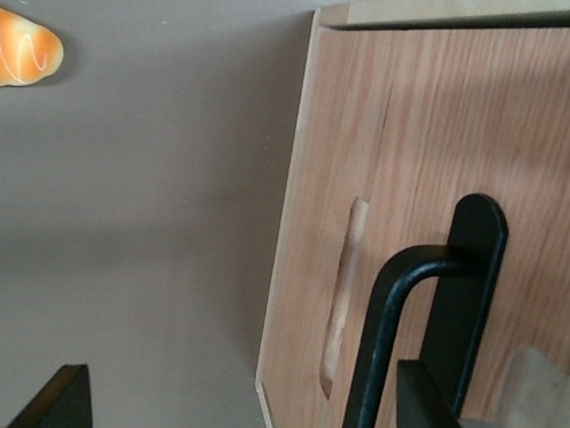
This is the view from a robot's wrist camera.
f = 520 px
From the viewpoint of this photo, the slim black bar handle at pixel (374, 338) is 19.6 centimeters away.
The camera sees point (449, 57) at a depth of 20.6 centimeters.
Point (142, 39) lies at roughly 37.5 centimeters from the camera.
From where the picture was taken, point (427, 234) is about 22.0 centimeters away.
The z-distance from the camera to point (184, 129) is 40.4 centimeters.
